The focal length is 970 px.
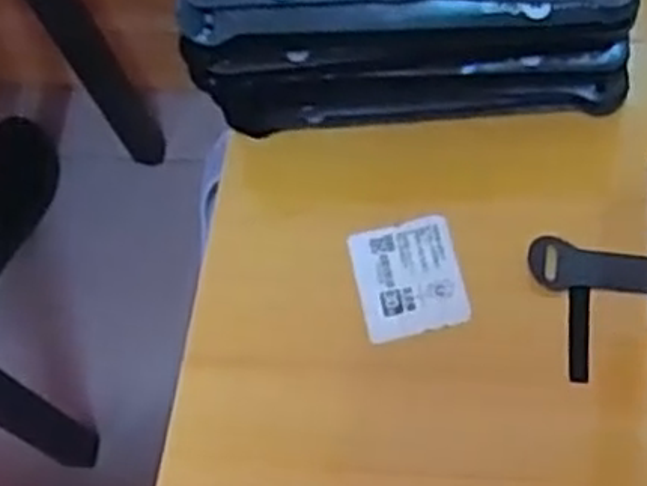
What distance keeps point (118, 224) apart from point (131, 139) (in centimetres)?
9.4

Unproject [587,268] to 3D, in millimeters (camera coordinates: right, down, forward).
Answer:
(125, 12, 448)

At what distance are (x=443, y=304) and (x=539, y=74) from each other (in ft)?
0.395

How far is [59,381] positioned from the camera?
3.358 ft

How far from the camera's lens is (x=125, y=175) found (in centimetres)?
111.9

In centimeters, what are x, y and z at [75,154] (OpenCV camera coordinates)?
(-27.7, -9.8, 116.6)

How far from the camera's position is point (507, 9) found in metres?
0.437

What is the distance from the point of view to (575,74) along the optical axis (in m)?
0.462

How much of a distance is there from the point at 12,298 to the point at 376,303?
723 mm

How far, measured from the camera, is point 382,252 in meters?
0.473

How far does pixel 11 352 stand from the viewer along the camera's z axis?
104.3 cm

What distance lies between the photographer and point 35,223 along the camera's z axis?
114.0cm

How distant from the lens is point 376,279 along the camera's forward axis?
0.467 metres

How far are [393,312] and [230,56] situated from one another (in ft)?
0.455

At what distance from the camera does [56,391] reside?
3.332 ft

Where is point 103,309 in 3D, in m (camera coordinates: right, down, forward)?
(-0.231, 0.073, 1.072)
